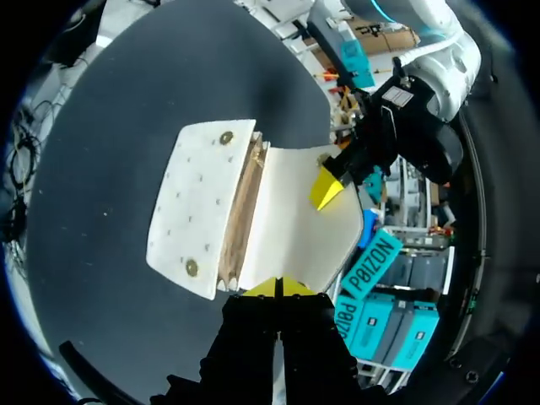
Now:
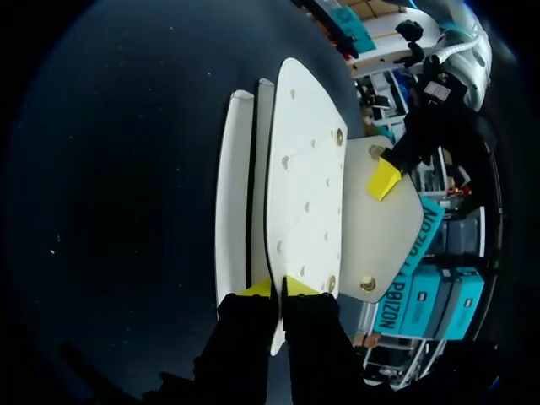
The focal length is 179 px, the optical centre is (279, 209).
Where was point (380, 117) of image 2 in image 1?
hidden
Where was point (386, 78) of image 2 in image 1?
hidden
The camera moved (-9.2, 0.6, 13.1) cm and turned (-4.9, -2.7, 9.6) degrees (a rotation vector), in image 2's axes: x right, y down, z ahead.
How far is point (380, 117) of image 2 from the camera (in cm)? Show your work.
Same point in image 1: hidden, so can't triangulate
Estimated depth: about 225.4 cm
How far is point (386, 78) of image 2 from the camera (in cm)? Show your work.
Same point in image 1: hidden, so can't triangulate
Estimated depth: about 211.8 cm
